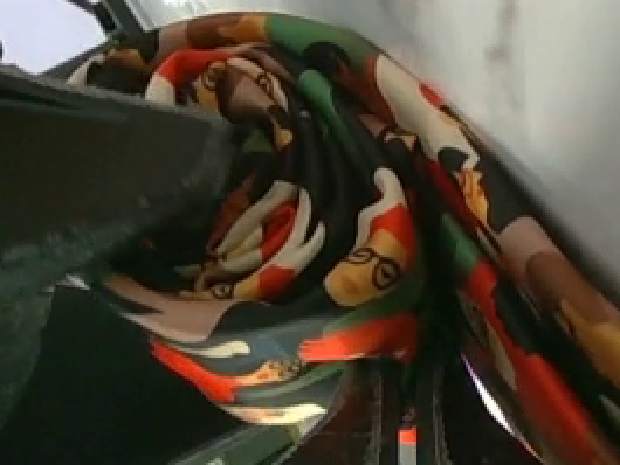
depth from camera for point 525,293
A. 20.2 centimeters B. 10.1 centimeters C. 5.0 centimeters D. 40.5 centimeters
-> B
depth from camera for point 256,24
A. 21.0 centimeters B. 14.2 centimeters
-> B
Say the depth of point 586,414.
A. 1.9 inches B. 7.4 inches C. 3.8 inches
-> C
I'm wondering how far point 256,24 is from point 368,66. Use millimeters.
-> 26 millimeters.
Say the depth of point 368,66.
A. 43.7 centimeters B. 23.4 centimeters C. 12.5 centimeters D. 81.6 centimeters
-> C
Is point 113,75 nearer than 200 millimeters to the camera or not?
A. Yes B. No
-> A
